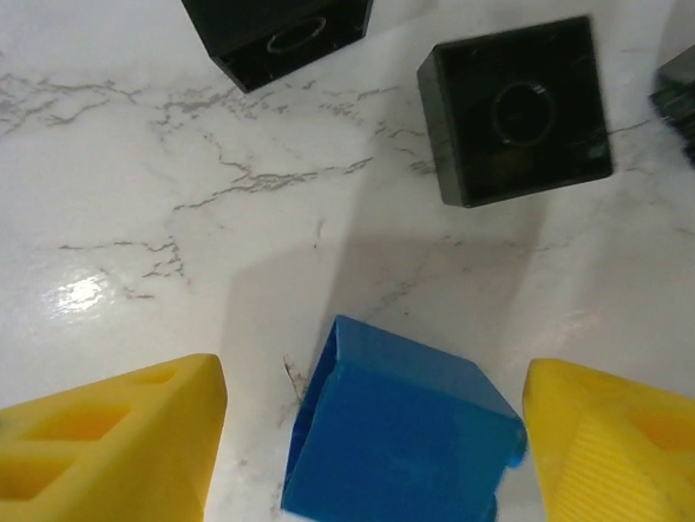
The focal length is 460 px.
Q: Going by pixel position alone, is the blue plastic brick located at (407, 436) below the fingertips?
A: Yes.
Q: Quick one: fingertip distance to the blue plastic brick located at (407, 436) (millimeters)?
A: 18mm.
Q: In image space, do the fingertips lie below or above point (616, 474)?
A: Above.
